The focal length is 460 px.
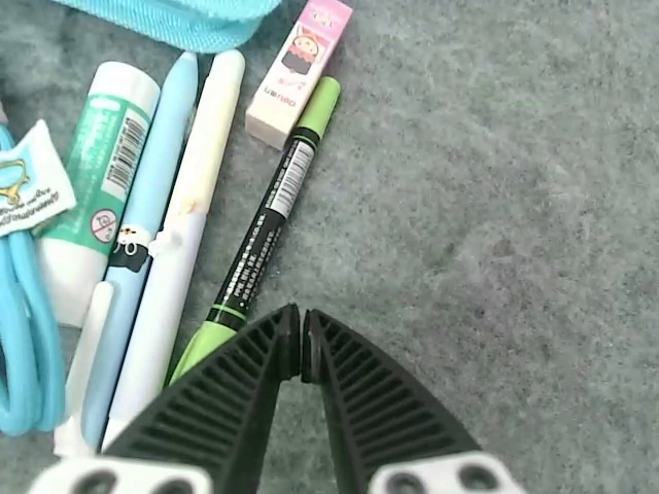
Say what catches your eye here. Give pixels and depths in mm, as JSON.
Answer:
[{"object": "glue stick", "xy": [97, 175], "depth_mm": 136}, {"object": "eraser", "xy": [299, 73], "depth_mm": 165}, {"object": "marker", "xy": [268, 221], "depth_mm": 154}]

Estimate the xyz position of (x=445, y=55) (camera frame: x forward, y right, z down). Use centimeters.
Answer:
(19.5, 4.4, -8.0)

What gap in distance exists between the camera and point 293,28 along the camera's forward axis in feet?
0.551

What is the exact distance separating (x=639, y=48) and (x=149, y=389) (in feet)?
0.821

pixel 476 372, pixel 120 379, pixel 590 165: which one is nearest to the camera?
pixel 120 379

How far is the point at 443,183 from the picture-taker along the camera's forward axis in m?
0.178

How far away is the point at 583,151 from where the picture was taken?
195 mm

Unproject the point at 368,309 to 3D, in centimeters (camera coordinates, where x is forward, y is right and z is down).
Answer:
(15.9, 1.0, 2.1)

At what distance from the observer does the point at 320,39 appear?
0.555 ft

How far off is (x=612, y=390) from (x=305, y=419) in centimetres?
11.3

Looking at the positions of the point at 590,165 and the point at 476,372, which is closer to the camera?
the point at 476,372

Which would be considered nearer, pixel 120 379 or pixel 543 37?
pixel 120 379

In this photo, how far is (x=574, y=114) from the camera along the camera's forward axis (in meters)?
0.199

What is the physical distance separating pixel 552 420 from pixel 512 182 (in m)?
0.089

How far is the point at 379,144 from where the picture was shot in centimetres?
17.7

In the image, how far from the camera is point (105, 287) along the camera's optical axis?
0.433 feet

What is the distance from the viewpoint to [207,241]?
0.510 ft
